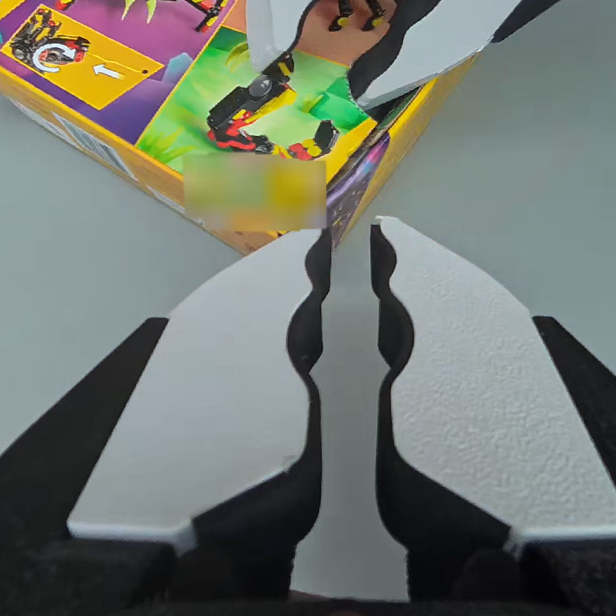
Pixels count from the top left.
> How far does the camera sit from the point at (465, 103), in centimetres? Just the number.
22.3
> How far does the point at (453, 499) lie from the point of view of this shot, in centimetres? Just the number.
6.7
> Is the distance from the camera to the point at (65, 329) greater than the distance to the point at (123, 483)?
yes
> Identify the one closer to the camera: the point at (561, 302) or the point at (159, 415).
point at (159, 415)
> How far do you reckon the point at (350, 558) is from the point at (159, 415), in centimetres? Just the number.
12.0
